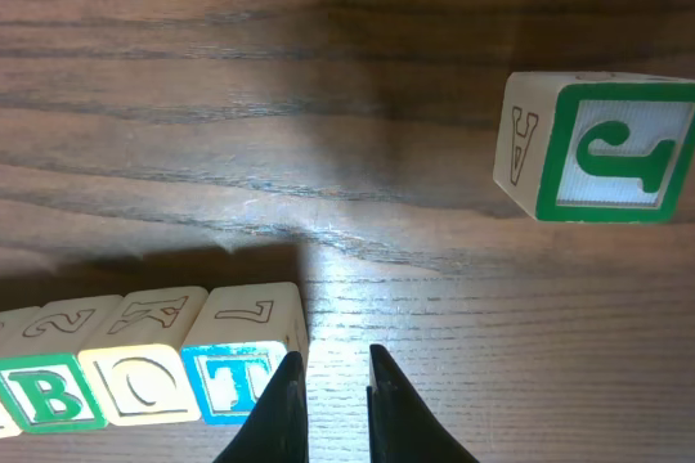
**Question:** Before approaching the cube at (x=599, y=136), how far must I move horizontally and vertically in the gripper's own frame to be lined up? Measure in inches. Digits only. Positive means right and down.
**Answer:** (2.2, -2.1)

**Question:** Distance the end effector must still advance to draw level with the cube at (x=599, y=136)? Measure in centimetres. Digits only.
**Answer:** 1.5

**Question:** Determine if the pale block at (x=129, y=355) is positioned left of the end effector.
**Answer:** Yes.

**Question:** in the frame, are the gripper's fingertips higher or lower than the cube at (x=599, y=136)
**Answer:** Lower.

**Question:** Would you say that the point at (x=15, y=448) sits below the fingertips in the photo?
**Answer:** Yes.

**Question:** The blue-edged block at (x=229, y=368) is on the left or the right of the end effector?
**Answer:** left

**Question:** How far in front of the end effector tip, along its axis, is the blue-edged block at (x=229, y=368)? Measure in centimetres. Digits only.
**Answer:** 1.8

